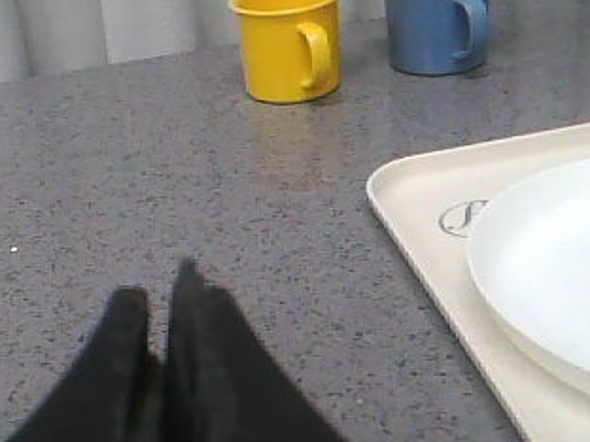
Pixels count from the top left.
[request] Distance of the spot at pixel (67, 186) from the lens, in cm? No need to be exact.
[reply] 55
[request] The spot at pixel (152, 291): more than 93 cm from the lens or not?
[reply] no
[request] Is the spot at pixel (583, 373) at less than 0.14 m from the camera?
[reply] no
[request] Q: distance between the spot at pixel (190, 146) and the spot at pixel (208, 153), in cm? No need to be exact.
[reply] 2
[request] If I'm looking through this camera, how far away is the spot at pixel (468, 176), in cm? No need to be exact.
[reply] 52
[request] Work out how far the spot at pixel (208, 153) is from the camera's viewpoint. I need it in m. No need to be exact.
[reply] 0.58
